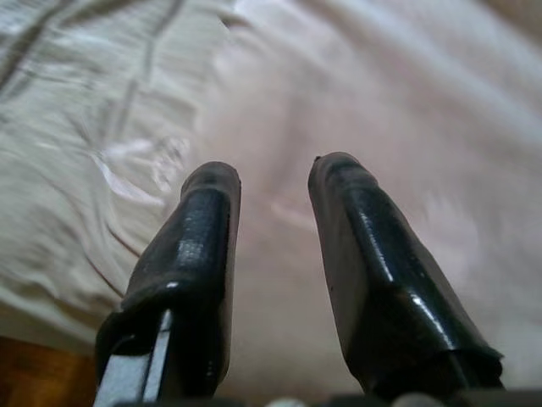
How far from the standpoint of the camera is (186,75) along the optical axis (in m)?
0.369

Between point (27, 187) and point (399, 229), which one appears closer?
point (399, 229)

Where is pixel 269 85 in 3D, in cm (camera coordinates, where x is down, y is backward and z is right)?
(-8.7, -25.6, 0.2)

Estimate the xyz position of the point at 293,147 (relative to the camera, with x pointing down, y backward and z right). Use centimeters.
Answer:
(-3.3, -21.5, 1.7)

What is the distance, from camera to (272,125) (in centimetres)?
23.4

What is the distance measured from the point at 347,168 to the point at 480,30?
22.0cm

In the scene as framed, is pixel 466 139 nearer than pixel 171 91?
Yes

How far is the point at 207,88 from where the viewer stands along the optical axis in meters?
0.359

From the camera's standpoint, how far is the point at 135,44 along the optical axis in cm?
39.3

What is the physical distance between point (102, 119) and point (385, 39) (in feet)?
0.924

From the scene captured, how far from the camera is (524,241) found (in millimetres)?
169

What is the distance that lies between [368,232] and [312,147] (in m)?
0.154

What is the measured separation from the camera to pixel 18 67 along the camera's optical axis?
38.3 cm

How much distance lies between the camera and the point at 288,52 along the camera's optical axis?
0.846ft

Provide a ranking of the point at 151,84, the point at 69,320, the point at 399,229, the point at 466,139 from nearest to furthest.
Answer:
the point at 399,229
the point at 466,139
the point at 69,320
the point at 151,84

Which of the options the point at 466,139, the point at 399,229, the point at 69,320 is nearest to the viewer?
the point at 399,229

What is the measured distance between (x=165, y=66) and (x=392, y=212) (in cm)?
37.2

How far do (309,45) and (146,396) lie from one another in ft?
0.808

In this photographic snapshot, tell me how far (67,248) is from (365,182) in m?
0.308

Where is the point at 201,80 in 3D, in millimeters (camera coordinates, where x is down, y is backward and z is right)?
(-129, -365, -71)

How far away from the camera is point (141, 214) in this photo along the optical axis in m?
0.308

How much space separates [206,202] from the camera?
6.9 centimetres

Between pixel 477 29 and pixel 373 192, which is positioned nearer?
pixel 373 192
